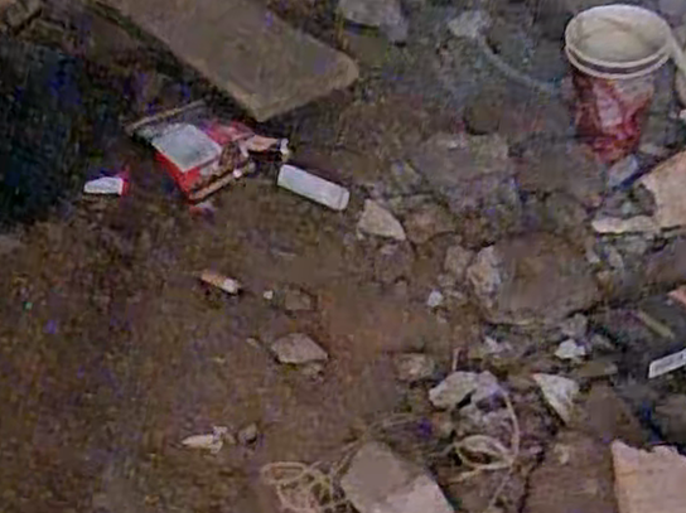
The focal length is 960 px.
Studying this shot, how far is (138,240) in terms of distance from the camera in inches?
25.43

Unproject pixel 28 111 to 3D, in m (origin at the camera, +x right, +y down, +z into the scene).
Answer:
(-0.217, -0.100, 0.682)

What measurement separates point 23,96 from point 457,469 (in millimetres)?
399

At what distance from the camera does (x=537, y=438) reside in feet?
1.677

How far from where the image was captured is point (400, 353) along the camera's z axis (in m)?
0.578

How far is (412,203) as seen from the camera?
2.324ft

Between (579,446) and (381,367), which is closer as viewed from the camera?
(579,446)

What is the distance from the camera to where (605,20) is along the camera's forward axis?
712mm

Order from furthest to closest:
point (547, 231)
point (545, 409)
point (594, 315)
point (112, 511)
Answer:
point (547, 231)
point (594, 315)
point (545, 409)
point (112, 511)

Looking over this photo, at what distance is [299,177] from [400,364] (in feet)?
0.668

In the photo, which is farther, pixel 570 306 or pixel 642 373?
pixel 570 306

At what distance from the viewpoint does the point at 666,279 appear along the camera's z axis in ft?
2.056

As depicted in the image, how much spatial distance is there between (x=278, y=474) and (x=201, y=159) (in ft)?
0.963

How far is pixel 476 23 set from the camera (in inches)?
36.60

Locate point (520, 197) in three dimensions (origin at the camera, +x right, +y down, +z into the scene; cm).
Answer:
(13.3, -4.4, 71.7)

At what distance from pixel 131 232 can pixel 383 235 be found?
17.3 cm

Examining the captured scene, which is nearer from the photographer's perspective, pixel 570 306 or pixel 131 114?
pixel 570 306

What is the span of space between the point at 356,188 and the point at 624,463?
327mm

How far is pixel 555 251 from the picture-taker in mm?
661

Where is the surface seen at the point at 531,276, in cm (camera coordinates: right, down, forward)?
(12.6, 1.4, 63.6)

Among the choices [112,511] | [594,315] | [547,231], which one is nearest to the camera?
[112,511]

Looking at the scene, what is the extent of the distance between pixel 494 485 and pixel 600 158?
0.339 m

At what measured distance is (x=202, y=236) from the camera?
0.660m
